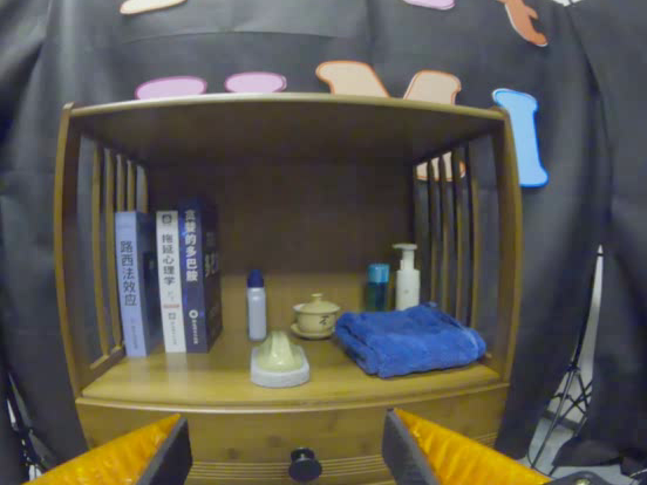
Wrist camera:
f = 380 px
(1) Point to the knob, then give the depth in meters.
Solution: x=302, y=465, 0.352 meters
